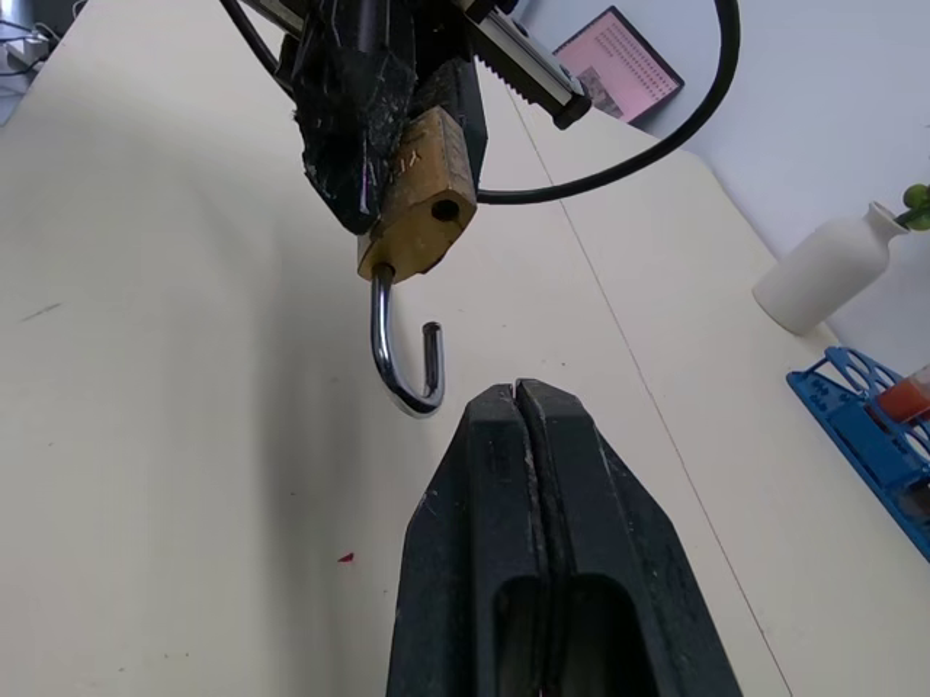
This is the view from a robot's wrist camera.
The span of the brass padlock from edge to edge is 1.6 centimetres.
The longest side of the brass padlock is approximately 3.3 centimetres.
